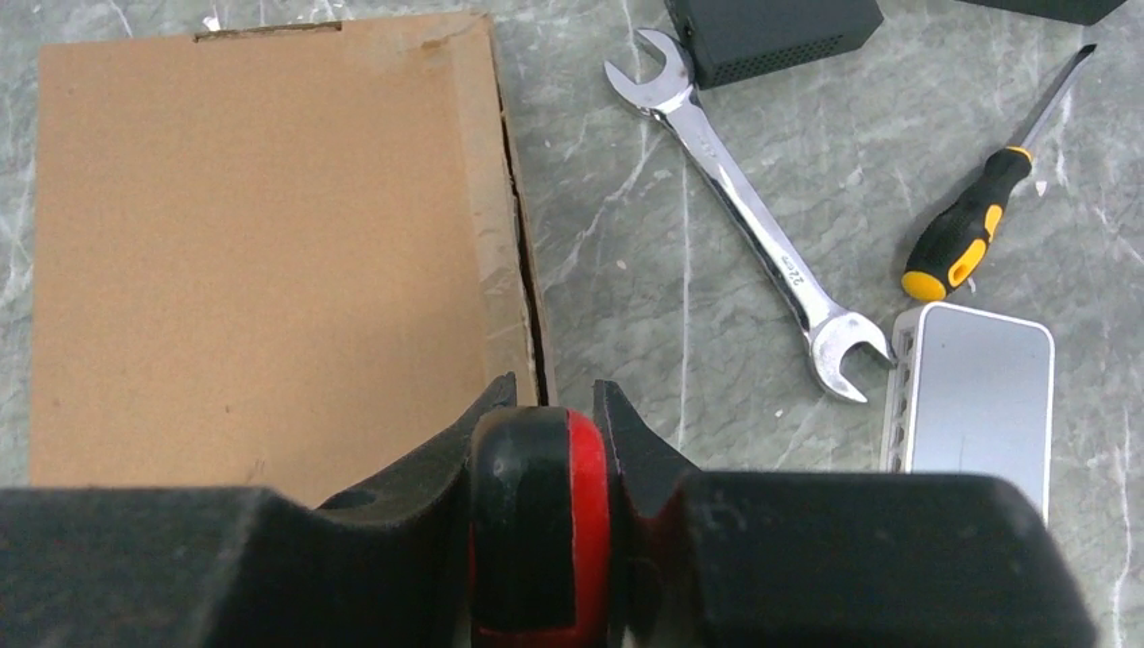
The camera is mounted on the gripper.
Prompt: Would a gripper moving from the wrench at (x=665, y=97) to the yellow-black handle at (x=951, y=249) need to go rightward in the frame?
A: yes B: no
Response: A

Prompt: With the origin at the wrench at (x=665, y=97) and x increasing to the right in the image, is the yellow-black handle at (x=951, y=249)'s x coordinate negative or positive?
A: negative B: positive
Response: B

